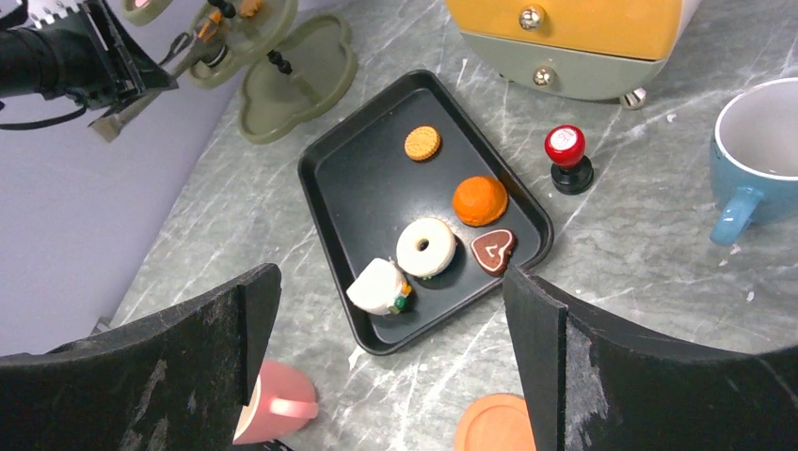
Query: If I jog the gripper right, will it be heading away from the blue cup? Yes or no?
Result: no
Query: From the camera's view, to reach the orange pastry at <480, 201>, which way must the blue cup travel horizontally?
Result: left
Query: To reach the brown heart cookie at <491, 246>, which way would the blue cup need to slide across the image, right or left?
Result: left
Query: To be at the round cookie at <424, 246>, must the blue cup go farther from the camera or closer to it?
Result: farther
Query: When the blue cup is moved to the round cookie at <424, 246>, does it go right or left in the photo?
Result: left
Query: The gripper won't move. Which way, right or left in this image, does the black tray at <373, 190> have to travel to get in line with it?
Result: right
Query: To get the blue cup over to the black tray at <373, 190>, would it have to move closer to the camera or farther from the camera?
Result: farther
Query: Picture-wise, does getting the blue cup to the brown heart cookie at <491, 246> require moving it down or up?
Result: down
